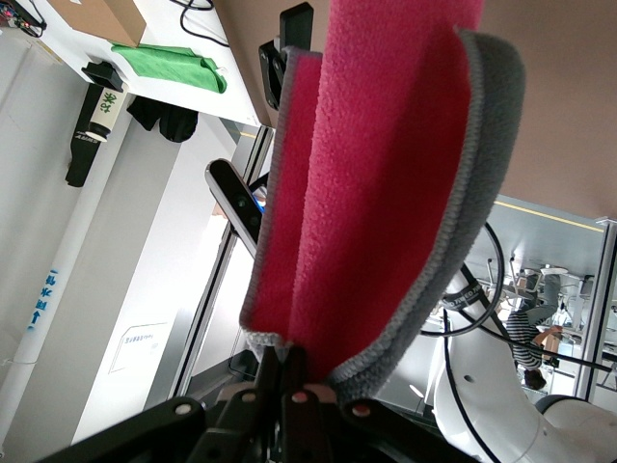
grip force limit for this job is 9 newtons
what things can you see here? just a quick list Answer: two cloths, a cardboard box, a white robot arm, cables, a person
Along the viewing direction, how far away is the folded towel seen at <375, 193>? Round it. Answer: ~15 cm
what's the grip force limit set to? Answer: the grip force limit is 9 newtons.
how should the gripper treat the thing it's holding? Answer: keep a firm pinch on it and move slowly so the soft fabric doesn't slip or snag.
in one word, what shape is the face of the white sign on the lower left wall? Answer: rectangular
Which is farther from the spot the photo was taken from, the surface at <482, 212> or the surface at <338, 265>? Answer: The surface at <338, 265>
